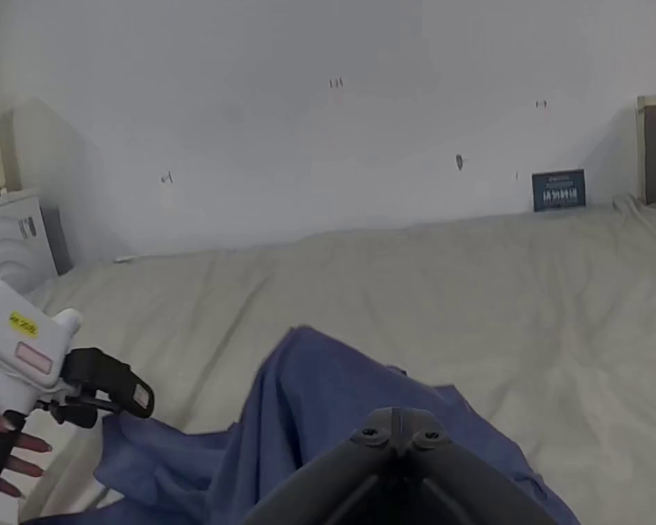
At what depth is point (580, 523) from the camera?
0.206 metres

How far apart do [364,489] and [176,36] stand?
4.773 feet

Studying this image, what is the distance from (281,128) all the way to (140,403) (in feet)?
3.350

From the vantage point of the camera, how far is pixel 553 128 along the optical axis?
1006mm

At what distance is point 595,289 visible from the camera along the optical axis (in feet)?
1.667

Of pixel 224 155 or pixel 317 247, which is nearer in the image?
pixel 317 247

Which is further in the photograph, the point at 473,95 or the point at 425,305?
the point at 473,95

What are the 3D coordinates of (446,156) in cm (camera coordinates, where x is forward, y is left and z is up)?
(110.6, -34.6, 31.6)

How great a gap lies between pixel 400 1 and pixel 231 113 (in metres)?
0.631

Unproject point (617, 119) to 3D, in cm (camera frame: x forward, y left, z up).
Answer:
(94.3, -88.7, 44.5)

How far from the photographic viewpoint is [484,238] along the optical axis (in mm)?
883

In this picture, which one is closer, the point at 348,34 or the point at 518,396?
the point at 518,396

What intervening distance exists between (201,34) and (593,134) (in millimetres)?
1311

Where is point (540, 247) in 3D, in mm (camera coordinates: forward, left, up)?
(740, -440, 28)

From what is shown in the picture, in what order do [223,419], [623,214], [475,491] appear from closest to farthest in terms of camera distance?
[475,491], [223,419], [623,214]

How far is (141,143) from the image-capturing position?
1.302 m

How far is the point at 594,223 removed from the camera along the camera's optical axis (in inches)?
31.49

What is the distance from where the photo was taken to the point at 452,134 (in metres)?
1.082

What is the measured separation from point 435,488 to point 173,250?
4.767ft

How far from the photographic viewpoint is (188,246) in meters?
1.378

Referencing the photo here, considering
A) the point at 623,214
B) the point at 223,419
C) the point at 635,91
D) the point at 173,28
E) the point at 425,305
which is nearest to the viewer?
the point at 223,419

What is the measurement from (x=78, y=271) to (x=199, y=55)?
846 millimetres

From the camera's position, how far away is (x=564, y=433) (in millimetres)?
293
